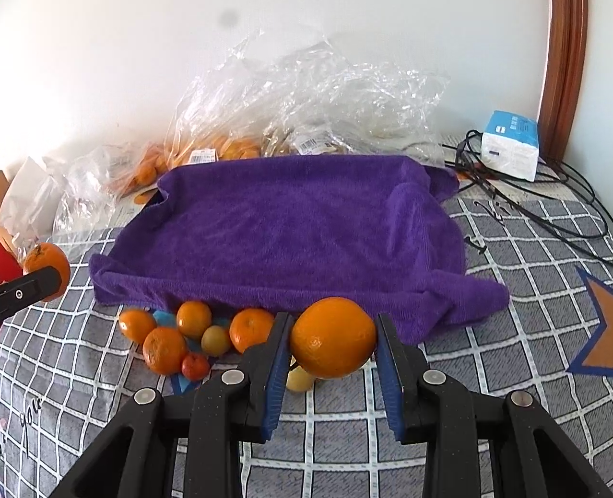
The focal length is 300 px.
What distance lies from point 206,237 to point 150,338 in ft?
0.466

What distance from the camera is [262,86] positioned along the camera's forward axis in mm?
411

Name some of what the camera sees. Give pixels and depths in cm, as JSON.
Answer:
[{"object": "smooth orange", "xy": [334, 336], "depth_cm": 9.8}]

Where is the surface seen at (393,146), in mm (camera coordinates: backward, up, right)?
(-398, 149, 124)

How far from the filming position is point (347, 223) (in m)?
0.308

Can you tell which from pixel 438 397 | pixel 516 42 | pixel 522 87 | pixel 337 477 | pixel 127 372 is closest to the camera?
pixel 438 397

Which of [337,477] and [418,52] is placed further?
[418,52]

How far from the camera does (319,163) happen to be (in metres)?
0.357

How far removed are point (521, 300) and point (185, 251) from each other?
1.120 ft

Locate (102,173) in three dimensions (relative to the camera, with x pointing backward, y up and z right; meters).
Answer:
(-0.392, 0.122, -0.339)

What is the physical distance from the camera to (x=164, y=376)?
21.6cm

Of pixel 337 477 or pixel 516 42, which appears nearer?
pixel 337 477

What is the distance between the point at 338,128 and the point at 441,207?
0.189 meters

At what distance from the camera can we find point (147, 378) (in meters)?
0.214

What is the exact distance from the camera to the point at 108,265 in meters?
0.267

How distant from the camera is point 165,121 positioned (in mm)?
491

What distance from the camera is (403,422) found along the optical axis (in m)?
0.064

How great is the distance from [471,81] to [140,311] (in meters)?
0.583
